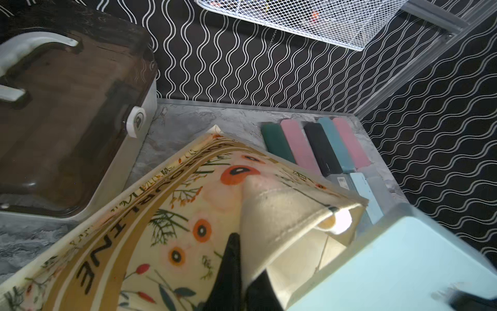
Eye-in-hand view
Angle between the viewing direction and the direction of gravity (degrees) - 36 deg
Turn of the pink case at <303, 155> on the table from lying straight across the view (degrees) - 72 deg
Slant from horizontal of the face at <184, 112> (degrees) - 0 deg
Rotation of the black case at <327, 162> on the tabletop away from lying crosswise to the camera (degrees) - 75 deg
